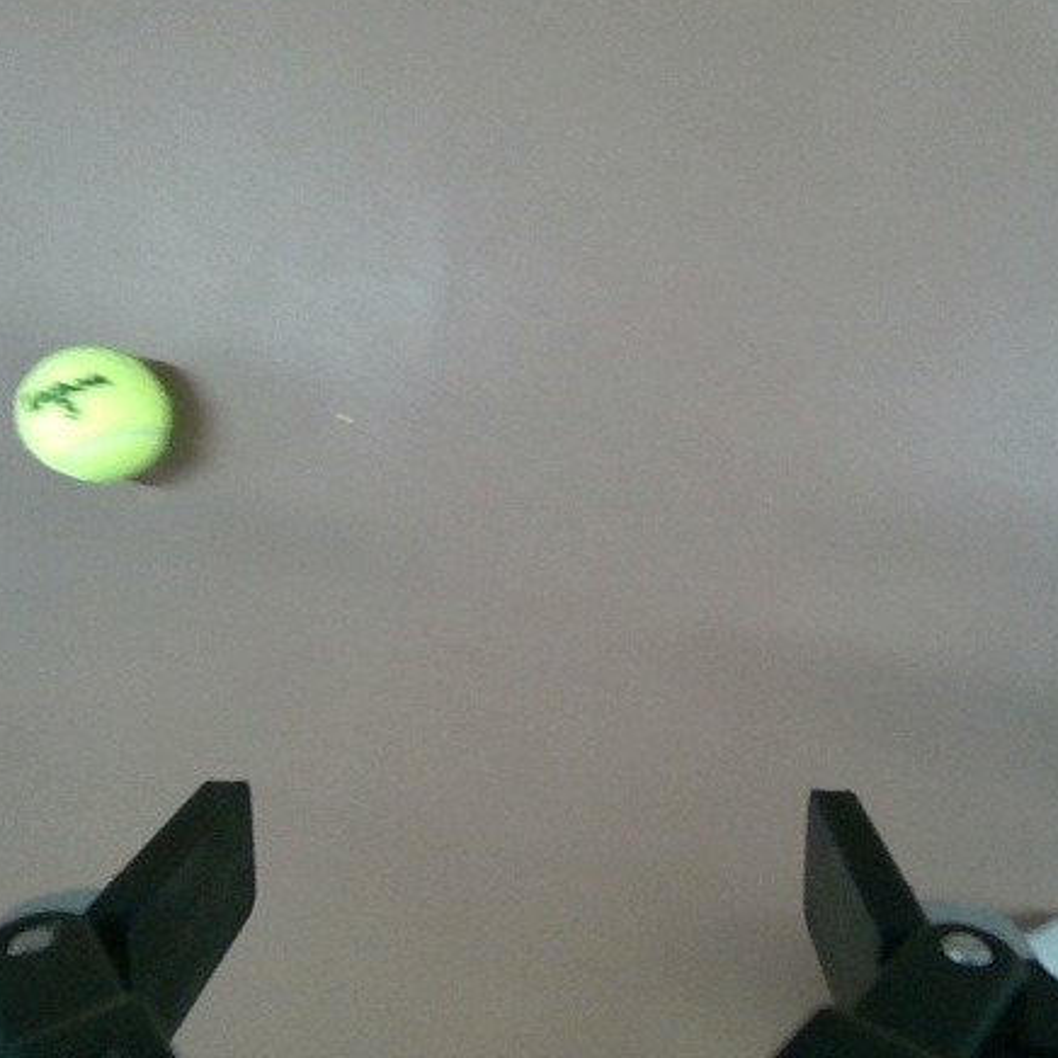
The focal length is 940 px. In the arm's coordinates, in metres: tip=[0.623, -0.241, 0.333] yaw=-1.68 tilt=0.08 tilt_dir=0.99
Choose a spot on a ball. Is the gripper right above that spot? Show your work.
Ball: pixel (93, 413)
Going straight down, the gripper lands at: (619, 570)
Offset right in the image ~ -0.252 m
Offset up in the image ~ 0.087 m
Image right, in the arm's axes = (cos(yaw), sin(yaw)) = (cos(-1.68), sin(-1.68)) = (-0.109, -0.994)
Image up, in the arm's axes = (-sin(yaw), cos(yaw)) = (0.994, -0.109)
Move = offset right * image right + offset up * image up = -0.252 * (-0.109, -0.994) + 0.087 * (0.994, -0.109) = (0.114, 0.241) m
Goal = tip + move = (0.623, -0.241) + (0.114, 0.241) = (0.737, 0.000) m
Length of the move = sqrt(0.114**2 + 0.241**2) = 0.267 m
Lined up (within 0.02 m)? 0.267 >= 0.02, so no
